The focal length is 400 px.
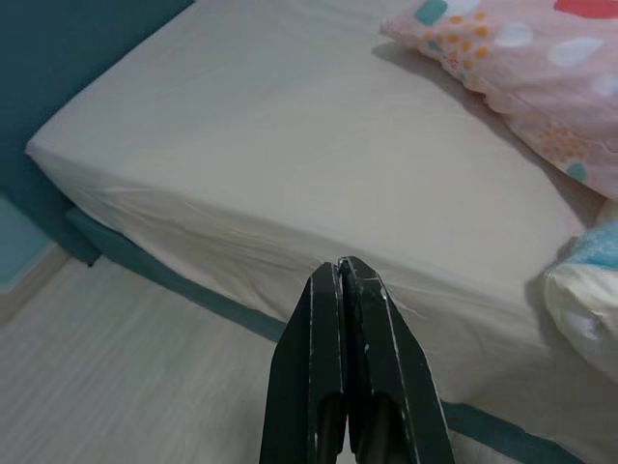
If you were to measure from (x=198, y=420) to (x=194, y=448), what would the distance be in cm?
4.9

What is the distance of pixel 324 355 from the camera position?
2.78 inches

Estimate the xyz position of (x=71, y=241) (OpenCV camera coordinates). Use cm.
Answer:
(-55.8, 2.5, 90.6)

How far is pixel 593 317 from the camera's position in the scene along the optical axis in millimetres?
322

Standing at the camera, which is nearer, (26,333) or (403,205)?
(403,205)

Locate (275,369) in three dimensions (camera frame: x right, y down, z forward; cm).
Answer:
(-0.7, 2.6, 7.4)

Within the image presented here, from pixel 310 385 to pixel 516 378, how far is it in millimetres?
447

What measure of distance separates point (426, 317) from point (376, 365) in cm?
39.9

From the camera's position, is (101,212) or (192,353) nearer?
(101,212)

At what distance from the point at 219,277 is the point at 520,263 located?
0.447 m

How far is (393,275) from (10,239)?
89.6cm

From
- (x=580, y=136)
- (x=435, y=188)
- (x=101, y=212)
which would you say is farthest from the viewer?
(x=101, y=212)

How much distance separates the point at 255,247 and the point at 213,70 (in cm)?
44.1

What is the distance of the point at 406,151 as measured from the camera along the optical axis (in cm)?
54.4

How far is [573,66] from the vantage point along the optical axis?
42.1 cm

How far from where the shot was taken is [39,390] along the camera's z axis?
0.863 m

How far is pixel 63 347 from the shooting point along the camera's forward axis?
907mm

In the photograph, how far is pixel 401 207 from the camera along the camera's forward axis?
0.493 meters

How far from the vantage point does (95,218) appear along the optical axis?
78.2cm

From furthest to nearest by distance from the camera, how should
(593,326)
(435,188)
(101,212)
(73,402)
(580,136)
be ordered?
(73,402) → (101,212) → (435,188) → (580,136) → (593,326)

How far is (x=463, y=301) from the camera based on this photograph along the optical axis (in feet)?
1.375

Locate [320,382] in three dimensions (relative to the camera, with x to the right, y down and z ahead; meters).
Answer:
(0.001, 0.025, 0.066)

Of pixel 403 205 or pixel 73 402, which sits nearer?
pixel 403 205
